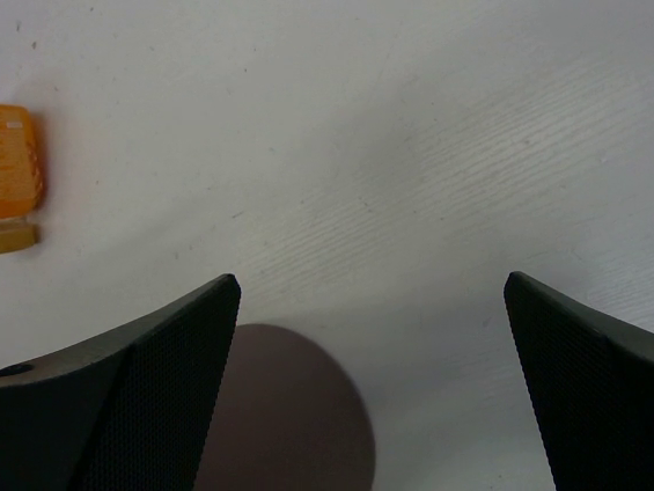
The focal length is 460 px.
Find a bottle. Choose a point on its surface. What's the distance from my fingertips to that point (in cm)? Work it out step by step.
Where the fingertips would meet: pixel (371, 275), depth ~ 14.9 cm
Bottle: pixel (17, 171), depth ~ 35.4 cm
Forward = object depth - fingertip depth = 35.4 - 14.9 = 20.5 cm
Right of the fingertips ~ -28.0 cm
Down from the fingertips ~ -5.6 cm
Total distance = sqrt(forward**2 + right**2 + down**2) = sqrt(20.5**2 + (-28.0)**2 + (-5.6)**2) = 35.2 cm
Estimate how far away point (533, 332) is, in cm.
12.4
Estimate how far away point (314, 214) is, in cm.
29.6
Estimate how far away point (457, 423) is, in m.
0.266
